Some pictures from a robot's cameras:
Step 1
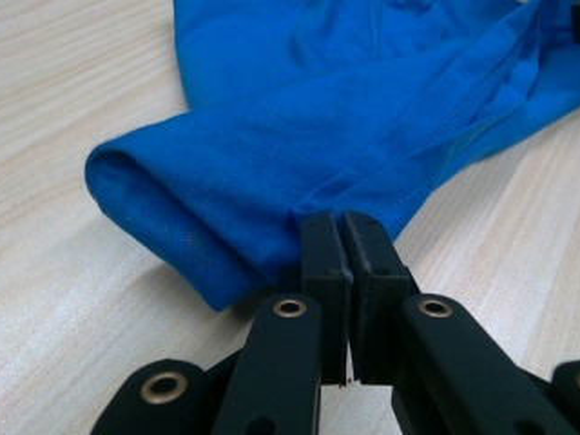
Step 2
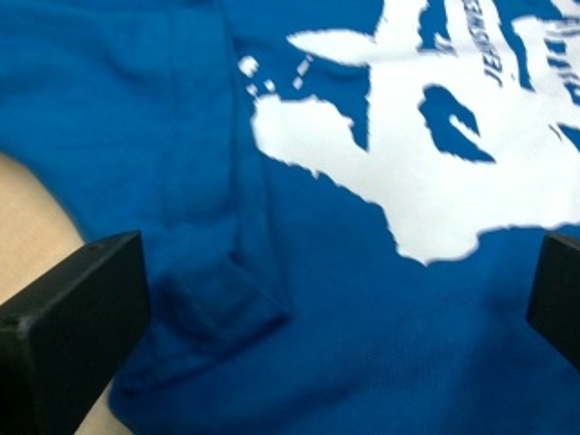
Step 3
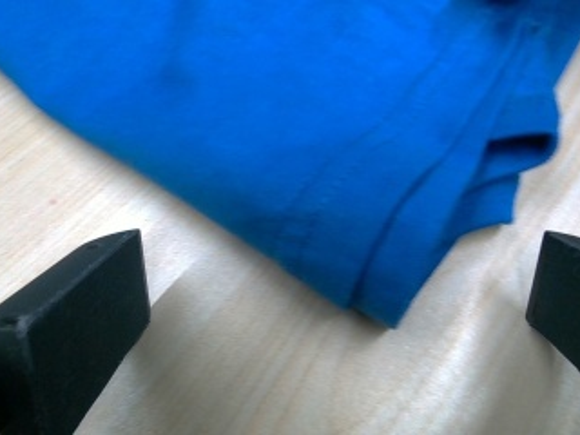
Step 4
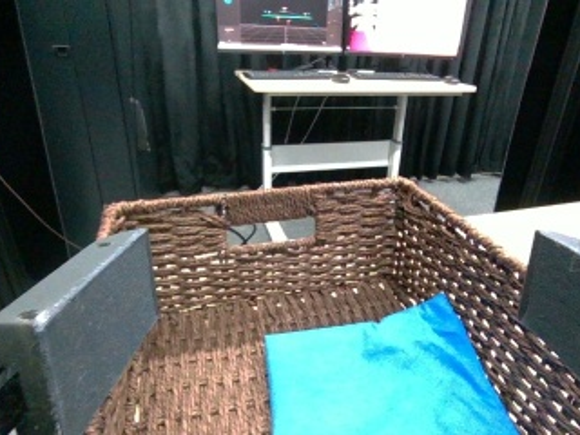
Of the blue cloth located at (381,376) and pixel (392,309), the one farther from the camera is pixel (392,309).
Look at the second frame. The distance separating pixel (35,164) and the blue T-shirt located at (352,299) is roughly 89 mm.
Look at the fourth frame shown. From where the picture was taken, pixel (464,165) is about 2740 mm away.
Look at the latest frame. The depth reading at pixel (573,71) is 1434 mm.
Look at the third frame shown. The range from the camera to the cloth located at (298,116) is 104 mm.
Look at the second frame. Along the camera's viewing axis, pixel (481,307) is 89 mm out.
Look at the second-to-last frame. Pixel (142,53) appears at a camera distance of 123 mm.
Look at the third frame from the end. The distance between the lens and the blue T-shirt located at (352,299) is 91 mm.
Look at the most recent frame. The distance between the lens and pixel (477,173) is 2840 mm.
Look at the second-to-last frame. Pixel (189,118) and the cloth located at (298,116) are 28 mm apart.
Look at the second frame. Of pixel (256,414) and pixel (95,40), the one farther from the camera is pixel (95,40).
